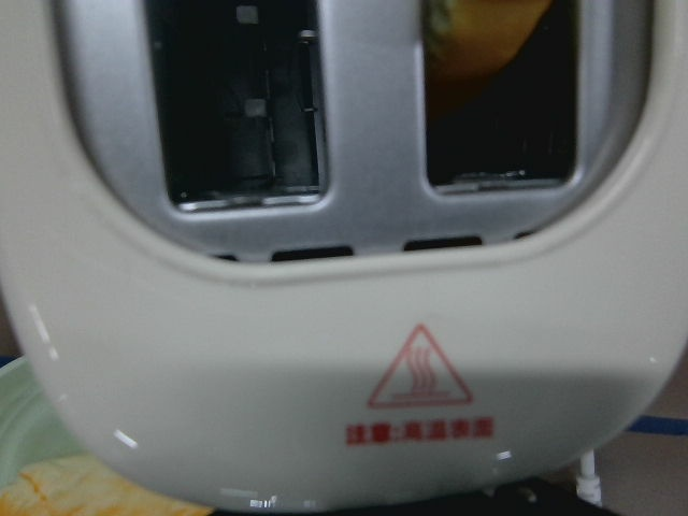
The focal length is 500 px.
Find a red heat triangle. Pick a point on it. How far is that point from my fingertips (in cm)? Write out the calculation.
Where the fingertips would meet: at (382, 438), depth ≈ 16.0 cm
Red heat triangle: at (419, 367), depth ≈ 8.2 cm
Ahead = object depth - fingertip depth = 8.2 - 16.0 = -7.8 cm
Right of the fingertips ≈ 0.0 cm
Down from the fingertips ≈ -4.0 cm
Straight-line distance = √(ahead² + right² + down²) = √((-7.8)² + 0.0² + (-4.0)²) = 8.8 cm
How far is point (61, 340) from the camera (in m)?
0.079
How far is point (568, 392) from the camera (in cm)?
8.6
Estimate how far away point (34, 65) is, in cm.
7.0
